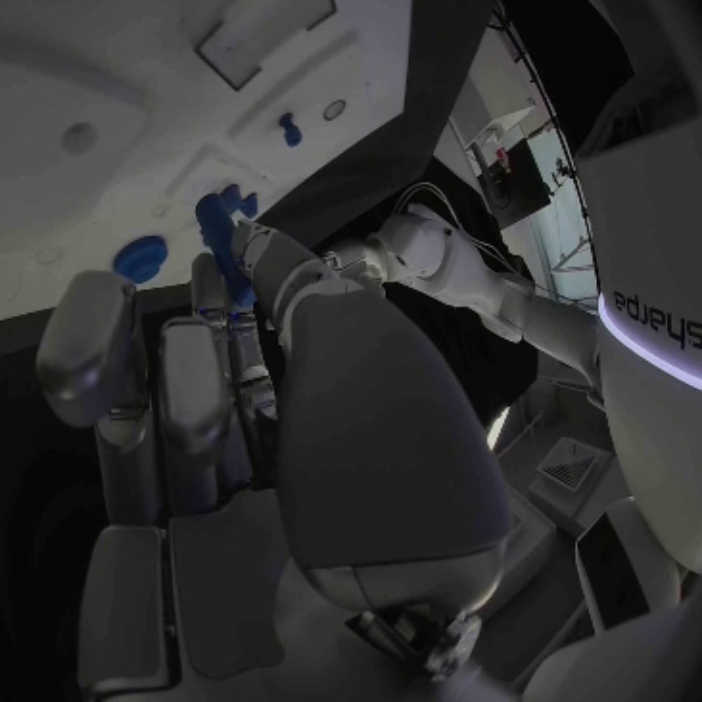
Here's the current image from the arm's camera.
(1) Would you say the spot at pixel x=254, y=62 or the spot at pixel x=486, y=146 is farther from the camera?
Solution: the spot at pixel x=486, y=146
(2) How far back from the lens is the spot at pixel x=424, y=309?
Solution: about 4.0 feet
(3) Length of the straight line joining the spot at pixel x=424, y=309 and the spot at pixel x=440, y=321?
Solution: about 0.3 feet
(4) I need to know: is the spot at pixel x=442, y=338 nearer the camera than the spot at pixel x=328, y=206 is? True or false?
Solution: false
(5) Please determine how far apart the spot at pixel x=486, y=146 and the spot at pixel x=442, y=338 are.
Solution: about 3.5 feet
